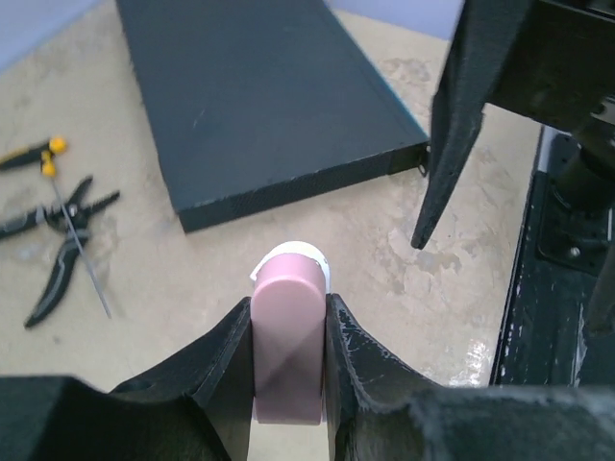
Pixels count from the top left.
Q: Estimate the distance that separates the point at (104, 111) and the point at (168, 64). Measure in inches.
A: 4.1 inches
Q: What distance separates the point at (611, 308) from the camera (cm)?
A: 12.6 centimetres
